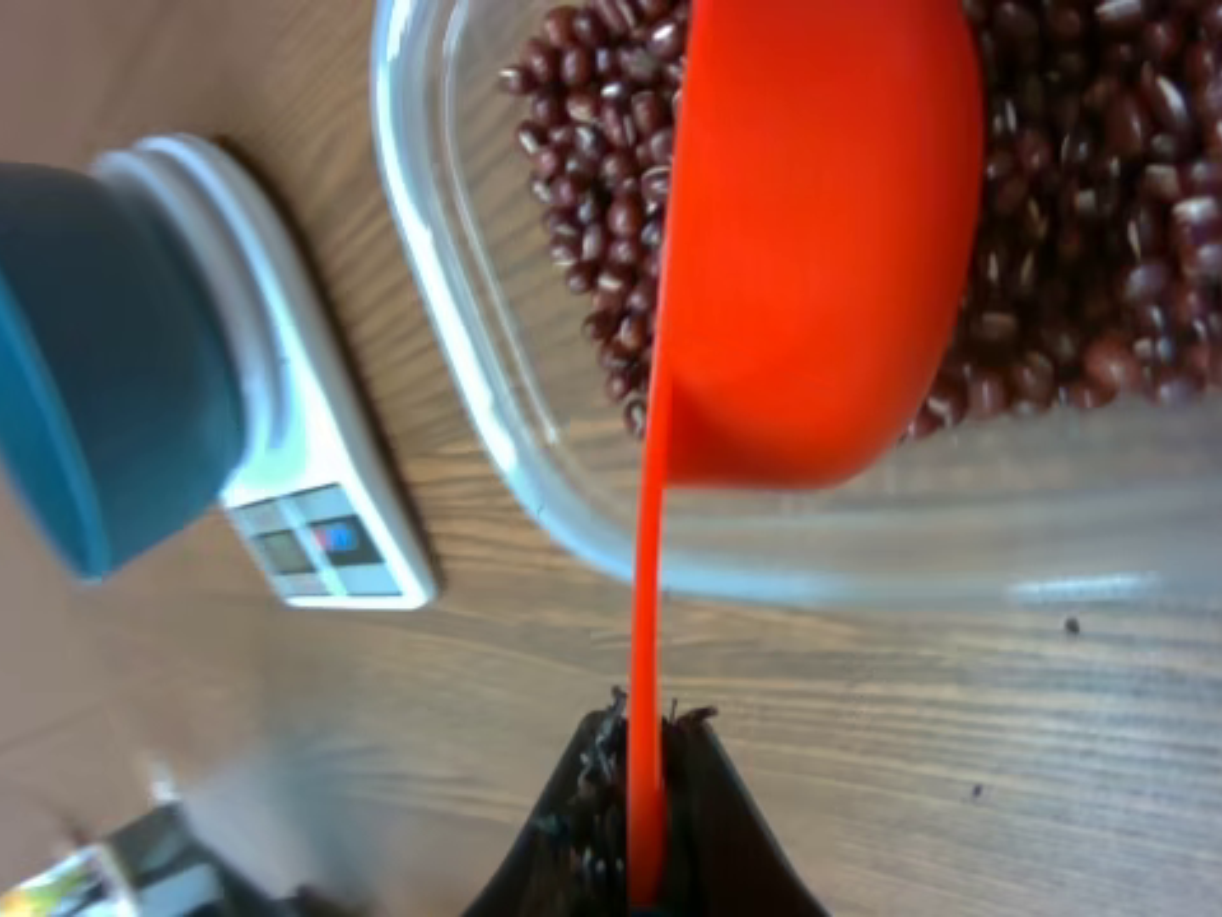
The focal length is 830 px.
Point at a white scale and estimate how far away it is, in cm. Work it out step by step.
Pixel: (311, 505)
Edges: (157, 138), (359, 608)
Size in pixels = √((359 − 157)² + (608 − 138)²) = 512 px
Real size ≈ 21.3 cm
Distance = focal length × real size ÷ size in pixels = 830 × 21.3 ÷ 512 = 34.5 cm
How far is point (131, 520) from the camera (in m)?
0.294
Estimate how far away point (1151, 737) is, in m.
0.171
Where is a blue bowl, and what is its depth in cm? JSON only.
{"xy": [57, 284], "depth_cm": 26.2}
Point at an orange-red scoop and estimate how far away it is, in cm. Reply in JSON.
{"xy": [821, 217], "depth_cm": 9.0}
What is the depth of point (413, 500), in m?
0.345
